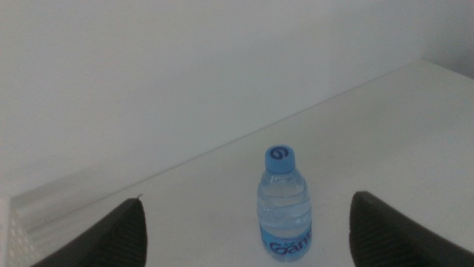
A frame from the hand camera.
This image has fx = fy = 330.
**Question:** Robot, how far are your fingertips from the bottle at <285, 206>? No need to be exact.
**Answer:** About 10 inches.

